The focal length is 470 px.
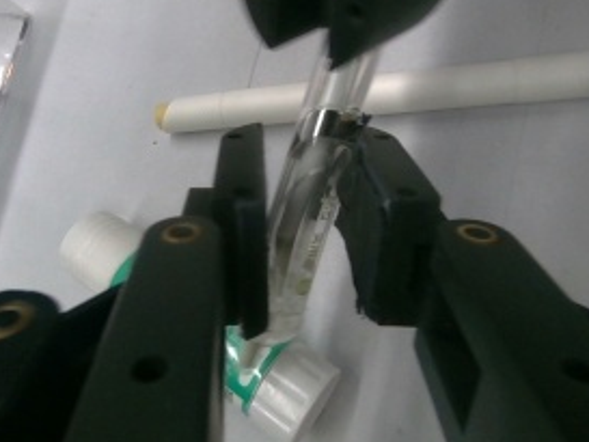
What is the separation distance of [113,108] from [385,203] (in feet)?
0.509

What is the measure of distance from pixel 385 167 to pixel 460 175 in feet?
0.244

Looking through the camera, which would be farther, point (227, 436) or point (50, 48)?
point (50, 48)

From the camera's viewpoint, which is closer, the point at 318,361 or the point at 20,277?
the point at 318,361

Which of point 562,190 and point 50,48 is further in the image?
point 50,48

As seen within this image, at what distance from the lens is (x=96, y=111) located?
191 mm

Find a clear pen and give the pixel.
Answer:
(305,210)

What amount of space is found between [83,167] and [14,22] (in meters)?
0.089

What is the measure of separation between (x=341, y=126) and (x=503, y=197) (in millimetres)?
75

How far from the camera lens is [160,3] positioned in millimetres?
192

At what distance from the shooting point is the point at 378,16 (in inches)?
2.77

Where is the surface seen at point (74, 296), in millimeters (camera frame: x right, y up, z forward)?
(-84, -29, 176)

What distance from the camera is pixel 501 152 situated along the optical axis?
0.140m

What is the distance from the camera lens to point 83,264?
149mm

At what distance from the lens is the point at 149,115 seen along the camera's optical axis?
18.2cm

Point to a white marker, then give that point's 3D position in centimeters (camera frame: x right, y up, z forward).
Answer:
[417,89], at (3.7, 3.9, 14.0)

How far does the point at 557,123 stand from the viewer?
0.449 feet

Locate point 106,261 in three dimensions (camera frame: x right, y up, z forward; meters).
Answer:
(-0.059, -0.013, 0.145)

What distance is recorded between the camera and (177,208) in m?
0.170
